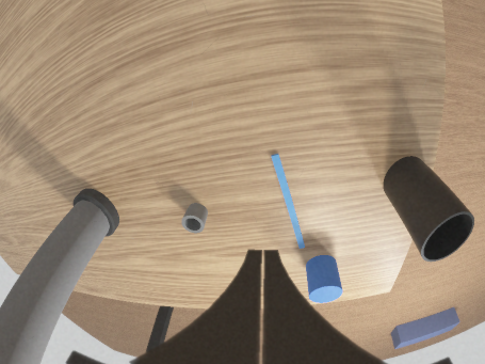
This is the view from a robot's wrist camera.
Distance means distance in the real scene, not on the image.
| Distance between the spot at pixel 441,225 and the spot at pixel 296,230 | 196 mm |
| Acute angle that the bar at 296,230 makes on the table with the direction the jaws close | 72 degrees |
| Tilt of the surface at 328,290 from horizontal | 2 degrees |
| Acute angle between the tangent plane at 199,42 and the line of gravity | 90 degrees |
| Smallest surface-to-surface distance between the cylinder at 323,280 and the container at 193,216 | 177 mm |
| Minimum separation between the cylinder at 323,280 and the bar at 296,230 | 33 mm |
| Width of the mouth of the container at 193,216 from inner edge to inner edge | 22 mm |
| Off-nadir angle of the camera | 33 degrees |
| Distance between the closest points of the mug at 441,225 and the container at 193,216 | 237 mm |
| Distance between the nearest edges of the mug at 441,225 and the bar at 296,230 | 123 mm |
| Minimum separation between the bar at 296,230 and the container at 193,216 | 105 mm |
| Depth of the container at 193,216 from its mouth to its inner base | 20 mm |
